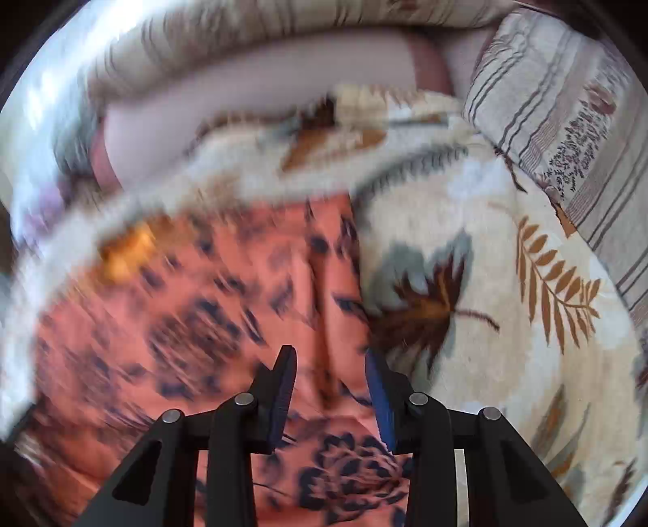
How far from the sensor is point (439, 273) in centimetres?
17.3

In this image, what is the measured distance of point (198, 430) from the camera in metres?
0.063

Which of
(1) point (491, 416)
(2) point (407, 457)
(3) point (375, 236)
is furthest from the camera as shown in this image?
(3) point (375, 236)

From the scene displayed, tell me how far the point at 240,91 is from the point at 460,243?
0.394m

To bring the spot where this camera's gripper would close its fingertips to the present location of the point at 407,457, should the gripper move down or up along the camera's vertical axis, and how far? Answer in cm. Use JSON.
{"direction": "down", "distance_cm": 6.0}

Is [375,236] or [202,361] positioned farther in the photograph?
[375,236]

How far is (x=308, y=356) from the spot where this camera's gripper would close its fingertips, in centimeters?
1.7

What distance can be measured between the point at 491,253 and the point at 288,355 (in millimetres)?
166

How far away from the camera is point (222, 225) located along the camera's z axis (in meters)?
0.207

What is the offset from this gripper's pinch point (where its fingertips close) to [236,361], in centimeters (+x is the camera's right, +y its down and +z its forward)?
(-5.8, 1.1, 1.3)

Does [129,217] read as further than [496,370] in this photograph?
Yes

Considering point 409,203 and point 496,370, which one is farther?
point 409,203

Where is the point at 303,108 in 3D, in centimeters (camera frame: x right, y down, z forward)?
(-3.7, -25.5, 29.2)

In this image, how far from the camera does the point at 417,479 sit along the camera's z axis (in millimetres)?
44

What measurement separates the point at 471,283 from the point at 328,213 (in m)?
0.122

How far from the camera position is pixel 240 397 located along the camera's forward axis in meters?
0.074

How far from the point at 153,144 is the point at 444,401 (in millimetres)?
548

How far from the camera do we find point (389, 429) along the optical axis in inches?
2.66

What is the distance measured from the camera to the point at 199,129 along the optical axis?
0.321 metres

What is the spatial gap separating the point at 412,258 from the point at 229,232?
0.504 feet

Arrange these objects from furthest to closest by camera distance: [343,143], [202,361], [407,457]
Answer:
[343,143]
[202,361]
[407,457]

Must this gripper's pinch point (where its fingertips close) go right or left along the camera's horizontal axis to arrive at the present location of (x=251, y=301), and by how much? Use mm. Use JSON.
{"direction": "left", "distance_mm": 54}

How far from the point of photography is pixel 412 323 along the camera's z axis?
160mm

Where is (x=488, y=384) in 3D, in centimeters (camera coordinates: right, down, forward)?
(10.3, 6.4, 12.7)

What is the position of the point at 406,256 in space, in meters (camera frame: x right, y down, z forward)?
(0.061, -0.023, 0.187)

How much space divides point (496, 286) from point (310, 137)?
297 millimetres

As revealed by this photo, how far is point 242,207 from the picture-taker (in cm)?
23.2
